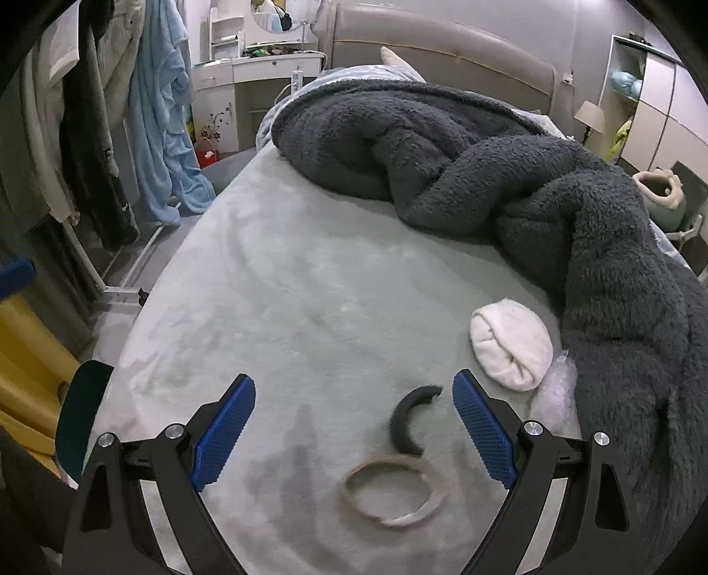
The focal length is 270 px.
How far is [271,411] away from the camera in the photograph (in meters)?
0.158

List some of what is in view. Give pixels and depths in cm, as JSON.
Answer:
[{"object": "dark curved strip", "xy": [399, 423], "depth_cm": 15.2}, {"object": "bed", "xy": [288, 309], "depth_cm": 21.4}]

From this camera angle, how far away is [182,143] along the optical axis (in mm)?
901

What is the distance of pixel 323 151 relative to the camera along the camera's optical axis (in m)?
0.301

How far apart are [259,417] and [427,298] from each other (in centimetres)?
16.8

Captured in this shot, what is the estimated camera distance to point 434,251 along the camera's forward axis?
0.285 metres

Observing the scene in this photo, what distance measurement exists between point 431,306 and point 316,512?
184 mm

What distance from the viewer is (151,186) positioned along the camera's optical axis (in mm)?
786

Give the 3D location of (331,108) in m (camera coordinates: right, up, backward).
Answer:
(-0.030, 0.247, -0.291)

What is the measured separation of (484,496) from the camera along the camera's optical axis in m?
0.126

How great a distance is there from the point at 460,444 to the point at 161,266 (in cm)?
106.7

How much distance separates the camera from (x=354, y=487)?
0.433 feet

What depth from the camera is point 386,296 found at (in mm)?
234

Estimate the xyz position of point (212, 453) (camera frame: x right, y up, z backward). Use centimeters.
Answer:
(-4.3, -4.7, -6.5)

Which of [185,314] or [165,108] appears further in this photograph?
[165,108]

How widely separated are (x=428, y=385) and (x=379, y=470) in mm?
64

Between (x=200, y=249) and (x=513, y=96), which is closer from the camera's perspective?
(x=200, y=249)
